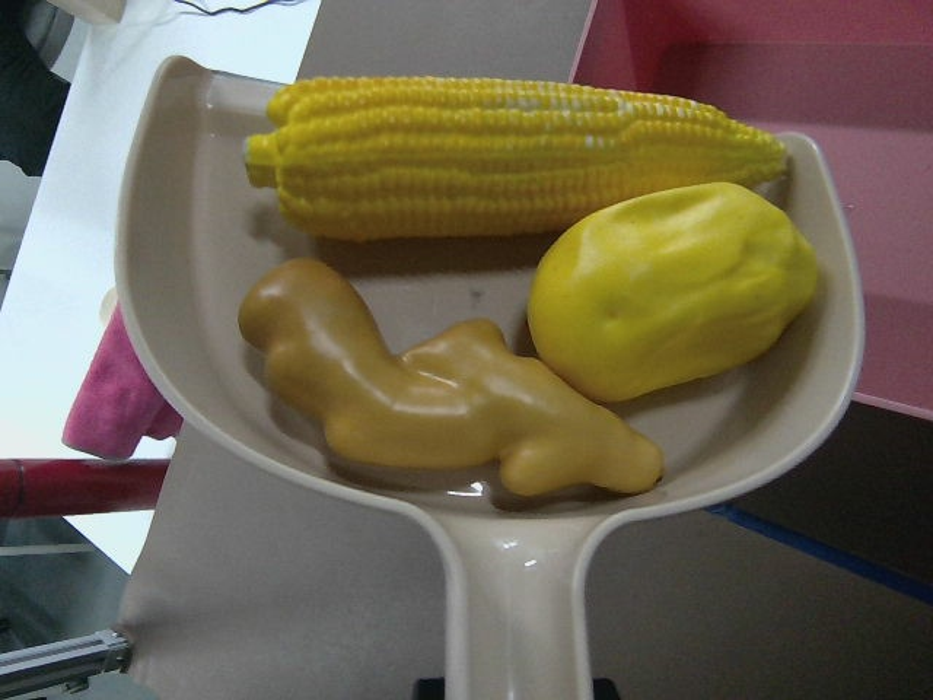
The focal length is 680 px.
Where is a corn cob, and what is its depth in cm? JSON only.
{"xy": [368, 159], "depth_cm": 19.9}
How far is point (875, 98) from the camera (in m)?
0.422
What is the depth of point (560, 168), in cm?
20.7
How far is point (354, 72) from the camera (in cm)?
67.0
